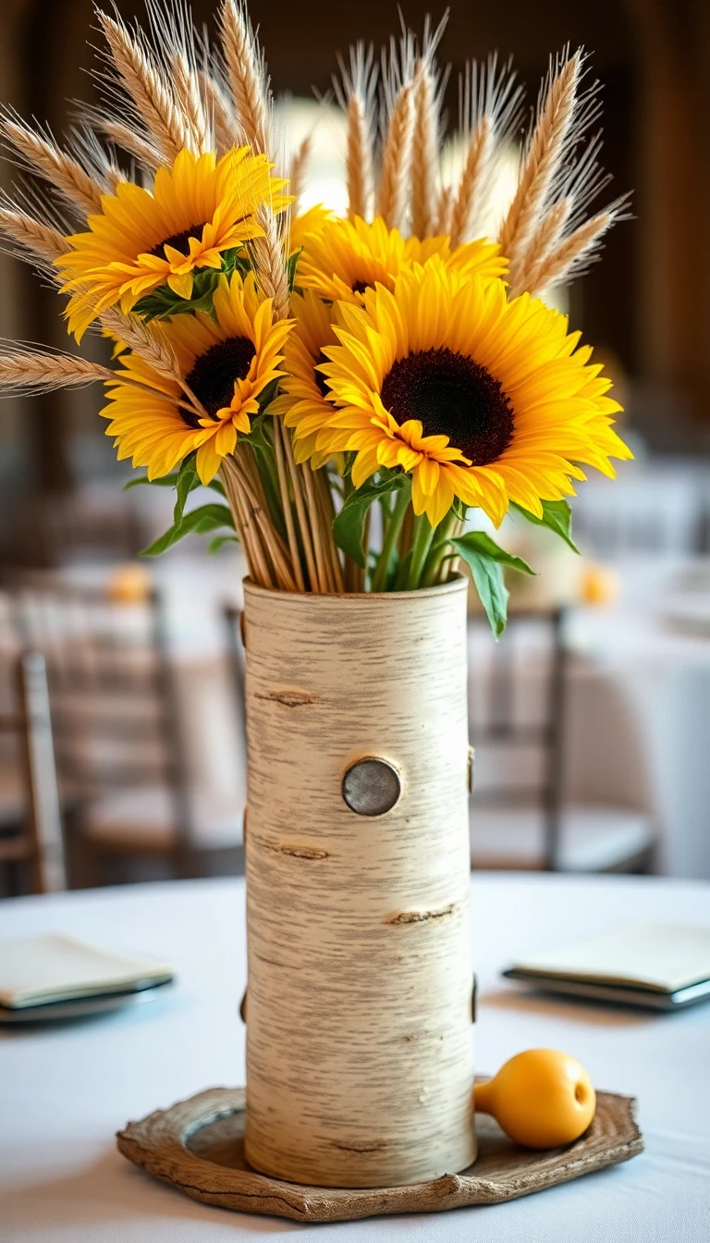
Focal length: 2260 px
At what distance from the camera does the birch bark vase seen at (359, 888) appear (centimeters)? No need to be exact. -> 101 centimeters
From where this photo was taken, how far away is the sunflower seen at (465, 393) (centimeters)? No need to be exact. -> 99 centimeters
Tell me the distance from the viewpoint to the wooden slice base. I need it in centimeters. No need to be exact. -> 103 centimeters
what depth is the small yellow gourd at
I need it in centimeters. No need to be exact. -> 107 centimeters
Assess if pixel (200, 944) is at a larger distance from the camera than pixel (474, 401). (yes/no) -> yes
